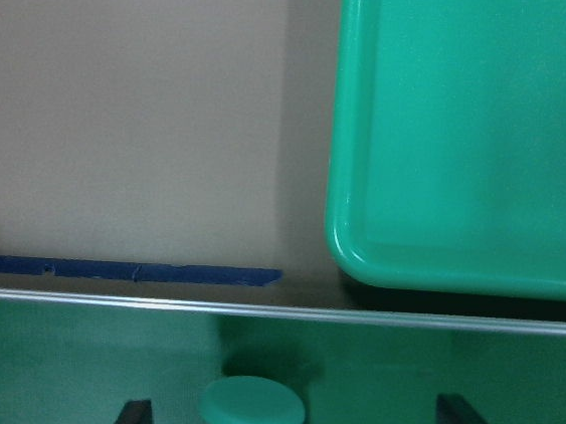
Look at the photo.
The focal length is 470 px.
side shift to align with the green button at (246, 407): left 16 millimetres
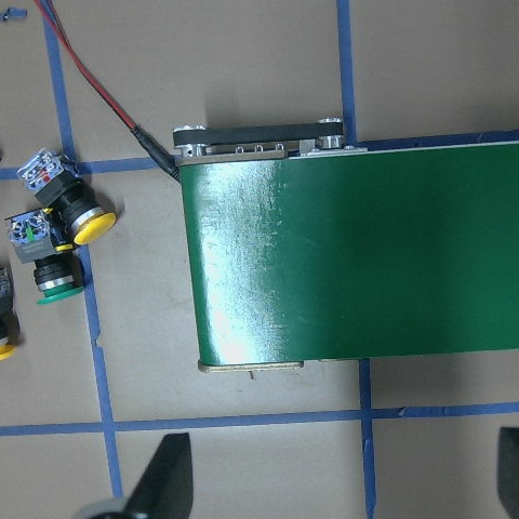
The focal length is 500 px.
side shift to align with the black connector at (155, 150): left 137 millimetres
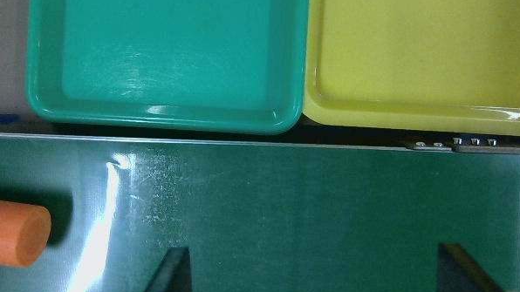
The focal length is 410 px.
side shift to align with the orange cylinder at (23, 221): left 200 millimetres
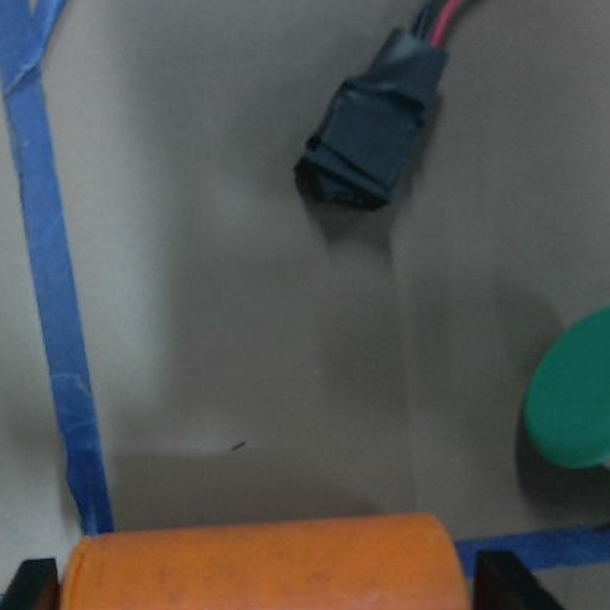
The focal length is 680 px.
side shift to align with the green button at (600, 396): right 66 millimetres
